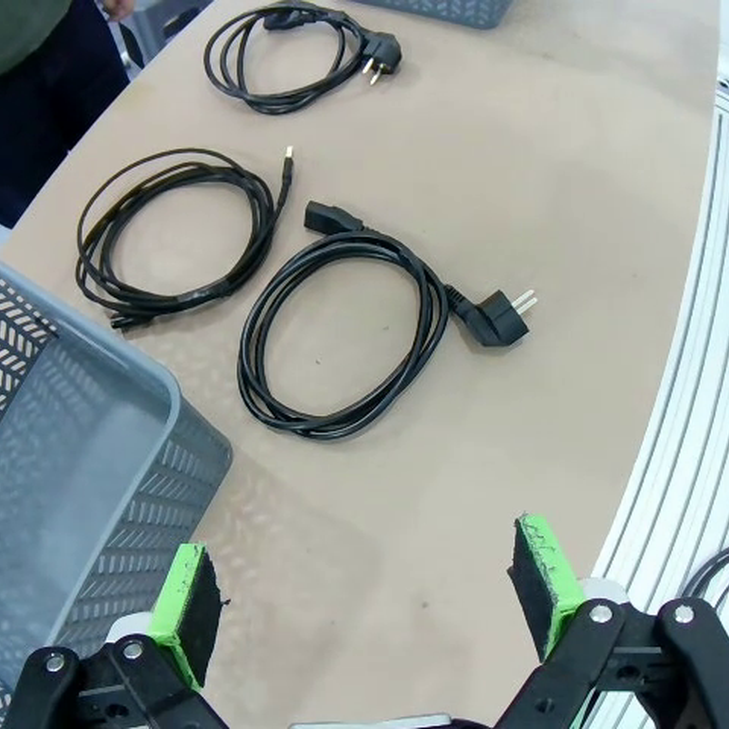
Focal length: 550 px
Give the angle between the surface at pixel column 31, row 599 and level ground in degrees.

Roughly 2°

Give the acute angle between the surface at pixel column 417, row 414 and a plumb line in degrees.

Roughly 90°

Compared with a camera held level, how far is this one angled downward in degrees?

Roughly 72°

